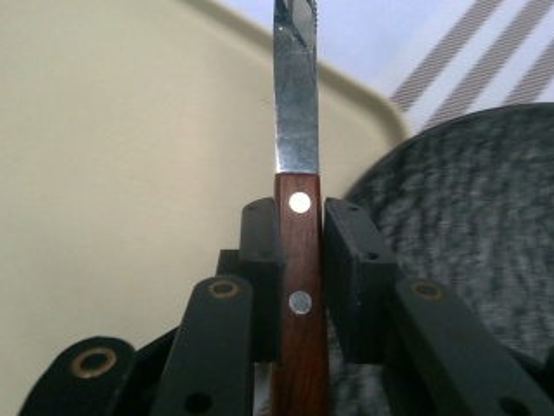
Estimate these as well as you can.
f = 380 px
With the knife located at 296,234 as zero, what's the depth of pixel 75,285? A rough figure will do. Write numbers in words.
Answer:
eight centimetres
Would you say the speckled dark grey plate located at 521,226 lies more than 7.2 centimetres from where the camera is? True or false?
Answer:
true
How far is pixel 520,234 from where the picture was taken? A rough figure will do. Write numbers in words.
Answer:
fifteen centimetres
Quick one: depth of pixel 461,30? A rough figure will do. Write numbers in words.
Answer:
twenty-one centimetres
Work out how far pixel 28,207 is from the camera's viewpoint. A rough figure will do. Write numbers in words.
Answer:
nineteen centimetres
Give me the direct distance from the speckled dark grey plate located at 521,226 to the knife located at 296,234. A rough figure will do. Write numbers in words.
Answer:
eleven centimetres
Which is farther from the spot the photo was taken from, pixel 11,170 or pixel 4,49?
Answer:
pixel 4,49
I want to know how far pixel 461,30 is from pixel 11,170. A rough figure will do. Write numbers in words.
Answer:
twenty-six centimetres
